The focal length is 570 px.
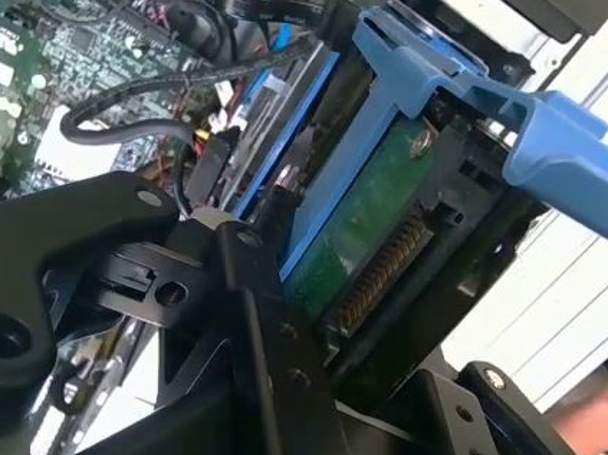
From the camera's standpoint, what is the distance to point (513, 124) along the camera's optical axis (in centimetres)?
10.6

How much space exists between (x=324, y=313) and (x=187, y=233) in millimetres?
33

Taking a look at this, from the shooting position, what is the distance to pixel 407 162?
0.376 ft

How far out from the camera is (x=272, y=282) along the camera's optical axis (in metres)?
0.107

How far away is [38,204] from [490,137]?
0.257 feet

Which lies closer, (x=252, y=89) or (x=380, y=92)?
(x=380, y=92)

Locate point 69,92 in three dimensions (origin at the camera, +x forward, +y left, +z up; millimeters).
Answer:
(363, 149, 86)

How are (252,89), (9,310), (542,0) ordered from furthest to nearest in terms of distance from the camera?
1. (252,89)
2. (542,0)
3. (9,310)

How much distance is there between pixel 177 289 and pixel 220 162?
0.077 m

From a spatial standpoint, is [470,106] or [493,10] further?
[493,10]

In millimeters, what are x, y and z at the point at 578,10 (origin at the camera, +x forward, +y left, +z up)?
(194, -92, 72)

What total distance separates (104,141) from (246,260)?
0.362 feet

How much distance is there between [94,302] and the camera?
0.353 feet

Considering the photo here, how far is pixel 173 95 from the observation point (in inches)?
14.32

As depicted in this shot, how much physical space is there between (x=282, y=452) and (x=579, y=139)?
69 mm

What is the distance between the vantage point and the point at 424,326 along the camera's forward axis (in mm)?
110

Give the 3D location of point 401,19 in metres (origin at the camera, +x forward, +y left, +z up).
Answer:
(0.205, -0.034, 0.074)

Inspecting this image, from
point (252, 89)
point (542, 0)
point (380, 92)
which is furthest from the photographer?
point (252, 89)

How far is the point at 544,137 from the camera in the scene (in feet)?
0.306

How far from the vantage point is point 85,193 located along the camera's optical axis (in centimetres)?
10.3

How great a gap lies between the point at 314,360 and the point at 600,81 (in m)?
0.351

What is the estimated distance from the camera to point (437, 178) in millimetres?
103
